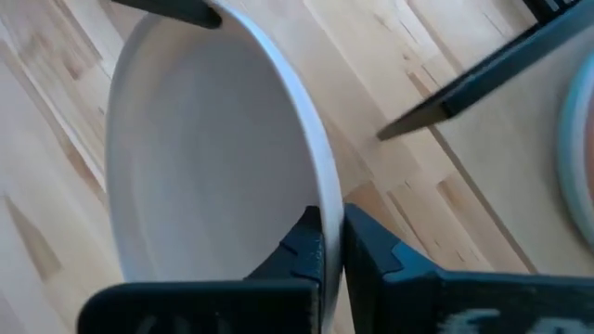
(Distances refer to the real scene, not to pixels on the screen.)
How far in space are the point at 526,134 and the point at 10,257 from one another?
534 mm

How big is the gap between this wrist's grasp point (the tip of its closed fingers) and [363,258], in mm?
38

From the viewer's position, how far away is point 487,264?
0.319m

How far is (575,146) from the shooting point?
15.4cm

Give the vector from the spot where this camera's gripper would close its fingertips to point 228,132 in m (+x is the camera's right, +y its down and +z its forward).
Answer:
(-0.045, -0.035, 0.032)

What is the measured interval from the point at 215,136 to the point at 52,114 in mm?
333

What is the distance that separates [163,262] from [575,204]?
9.08 inches

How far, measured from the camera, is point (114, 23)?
34.8 centimetres

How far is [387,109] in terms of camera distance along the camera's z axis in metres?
0.325

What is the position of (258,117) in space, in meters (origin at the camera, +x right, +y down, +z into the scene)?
(-0.018, -0.021, 0.125)

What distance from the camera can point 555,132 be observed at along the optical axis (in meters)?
0.169

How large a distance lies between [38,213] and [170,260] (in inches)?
11.91

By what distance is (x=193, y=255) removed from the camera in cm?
16.6

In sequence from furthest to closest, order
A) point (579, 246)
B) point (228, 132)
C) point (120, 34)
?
point (120, 34) → point (579, 246) → point (228, 132)

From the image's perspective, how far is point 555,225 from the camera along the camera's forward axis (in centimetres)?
17.1

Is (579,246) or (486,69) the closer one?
(486,69)

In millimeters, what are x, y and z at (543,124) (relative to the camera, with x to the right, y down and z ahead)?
(138, -25, 171)

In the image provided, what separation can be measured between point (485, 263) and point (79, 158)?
47.6 cm

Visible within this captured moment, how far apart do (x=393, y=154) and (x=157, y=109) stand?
9.45 inches

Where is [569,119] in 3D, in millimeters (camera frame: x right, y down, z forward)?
(140, -26, 156)

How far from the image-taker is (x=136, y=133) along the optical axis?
0.178m

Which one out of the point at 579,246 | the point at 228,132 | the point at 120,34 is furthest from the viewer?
the point at 120,34

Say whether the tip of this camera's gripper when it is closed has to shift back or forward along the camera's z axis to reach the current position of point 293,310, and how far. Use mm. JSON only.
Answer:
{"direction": "back", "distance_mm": 74}

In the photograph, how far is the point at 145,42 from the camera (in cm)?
15.3

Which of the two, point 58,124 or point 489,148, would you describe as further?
point 58,124

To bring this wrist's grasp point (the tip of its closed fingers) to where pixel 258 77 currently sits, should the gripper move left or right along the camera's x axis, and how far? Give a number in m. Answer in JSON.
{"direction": "left", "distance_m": 0.028}

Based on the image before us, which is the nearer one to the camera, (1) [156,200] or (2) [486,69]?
(2) [486,69]
